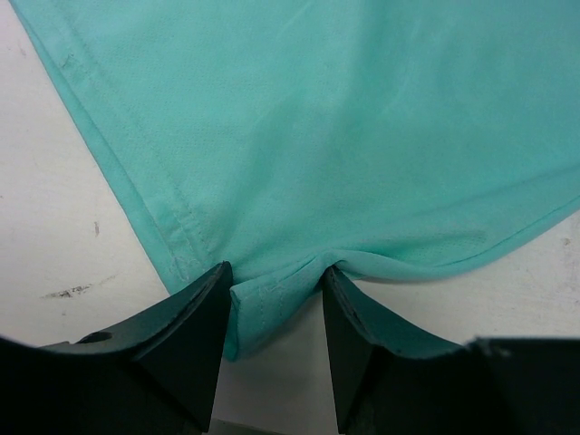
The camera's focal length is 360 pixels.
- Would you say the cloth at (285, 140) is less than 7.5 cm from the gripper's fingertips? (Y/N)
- Y.
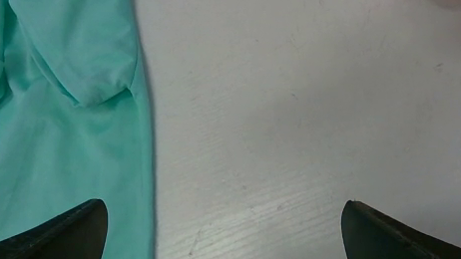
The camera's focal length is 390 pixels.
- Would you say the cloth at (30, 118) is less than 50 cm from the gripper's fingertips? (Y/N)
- Y.
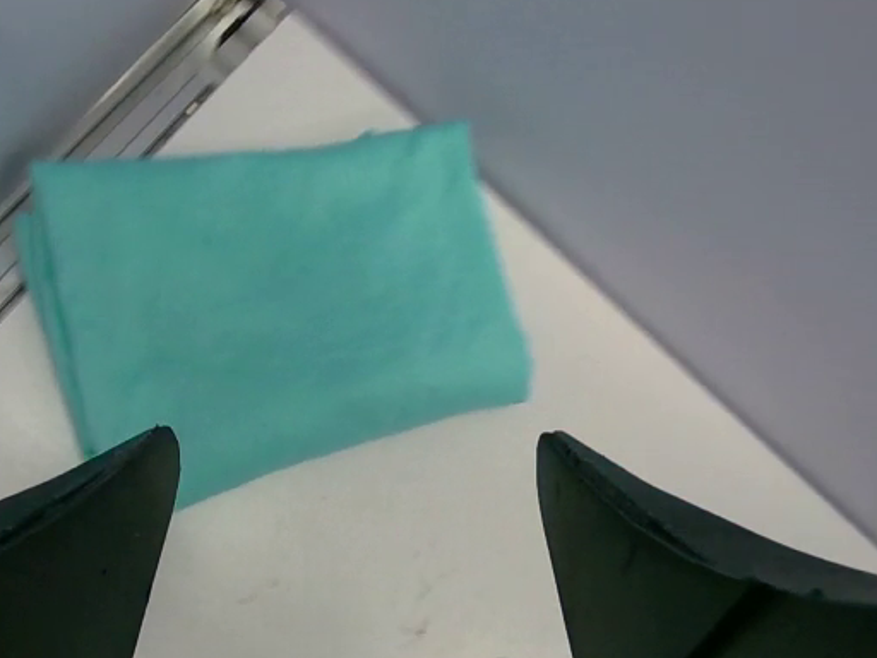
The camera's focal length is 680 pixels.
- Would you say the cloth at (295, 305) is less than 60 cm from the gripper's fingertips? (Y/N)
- Y.
